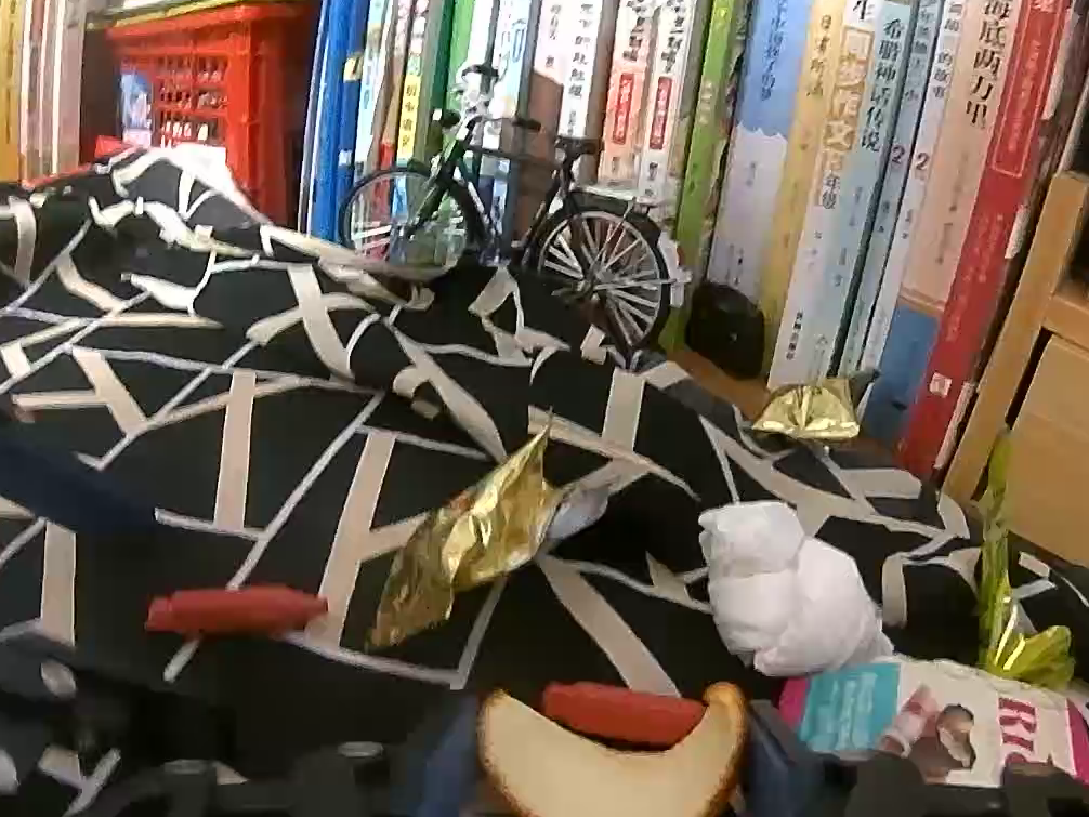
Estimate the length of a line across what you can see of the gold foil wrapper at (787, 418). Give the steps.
Real size ~ 3.7 cm
Opposite edges: (751, 425), (855, 407)
Apparent size = sqrt((855 - 751)**2 + (425 - 407)**2) = 106 px
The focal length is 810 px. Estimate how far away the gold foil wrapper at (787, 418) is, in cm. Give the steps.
Distance = focal length * real size / apparent size = 810 * 3.7 / 106 = 28.3 cm
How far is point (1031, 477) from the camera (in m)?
0.246
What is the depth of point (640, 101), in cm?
31.3
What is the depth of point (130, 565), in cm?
19.2
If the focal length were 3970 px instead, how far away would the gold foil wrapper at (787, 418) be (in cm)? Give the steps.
Distance = focal length * real size / apparent size = 3970 * 3.7 / 106 = 138.6 cm
